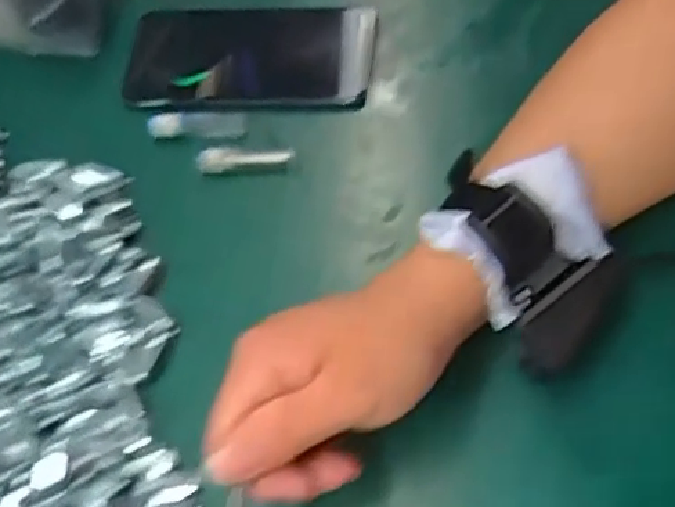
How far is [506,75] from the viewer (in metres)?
0.47

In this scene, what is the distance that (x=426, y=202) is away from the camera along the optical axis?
44.1 centimetres

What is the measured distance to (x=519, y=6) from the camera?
1.586 ft

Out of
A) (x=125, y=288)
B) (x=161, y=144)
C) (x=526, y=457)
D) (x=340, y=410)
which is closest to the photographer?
(x=340, y=410)

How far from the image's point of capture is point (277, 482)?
32.7cm

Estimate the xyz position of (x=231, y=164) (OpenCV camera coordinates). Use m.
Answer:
(-0.061, -0.052, 0.470)

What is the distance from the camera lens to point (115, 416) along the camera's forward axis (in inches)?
16.17

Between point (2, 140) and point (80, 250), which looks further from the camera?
point (2, 140)

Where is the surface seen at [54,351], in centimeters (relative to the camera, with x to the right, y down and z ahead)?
(-14.2, 5.0, 42.1)

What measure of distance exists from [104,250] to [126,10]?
18.2 centimetres

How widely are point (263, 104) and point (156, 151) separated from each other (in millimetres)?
71

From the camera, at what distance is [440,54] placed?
0.48 m

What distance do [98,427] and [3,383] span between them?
0.05 metres

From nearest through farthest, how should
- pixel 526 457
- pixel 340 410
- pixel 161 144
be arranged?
pixel 340 410
pixel 526 457
pixel 161 144

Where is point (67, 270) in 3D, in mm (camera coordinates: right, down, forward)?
(-145, 9, 449)

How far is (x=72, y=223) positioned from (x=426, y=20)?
0.24 meters

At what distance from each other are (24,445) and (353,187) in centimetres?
21.2

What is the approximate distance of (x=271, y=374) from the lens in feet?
1.09

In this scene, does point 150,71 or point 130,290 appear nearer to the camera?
point 130,290

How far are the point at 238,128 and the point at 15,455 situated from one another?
0.22 metres

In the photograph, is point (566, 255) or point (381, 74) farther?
point (381, 74)

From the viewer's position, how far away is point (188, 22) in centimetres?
53.1

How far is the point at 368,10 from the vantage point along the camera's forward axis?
49.9 centimetres
